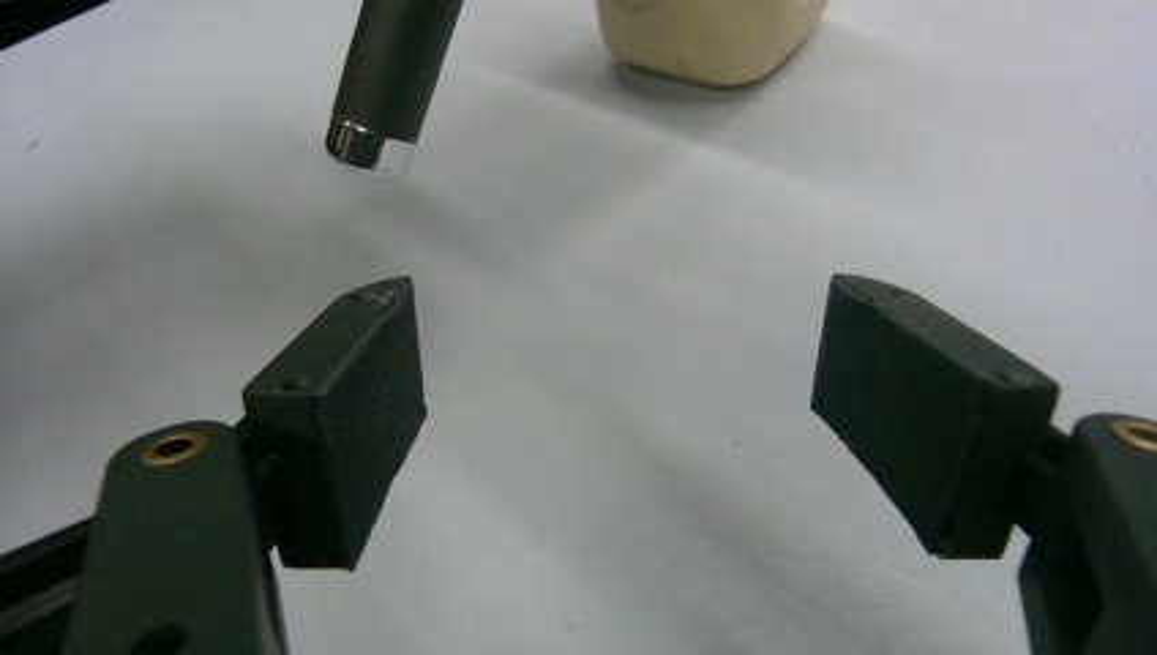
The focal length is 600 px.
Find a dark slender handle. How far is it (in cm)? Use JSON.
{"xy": [402, 34], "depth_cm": 11.9}
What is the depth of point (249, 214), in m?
0.24
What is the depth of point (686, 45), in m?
0.23
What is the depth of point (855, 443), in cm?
9.5
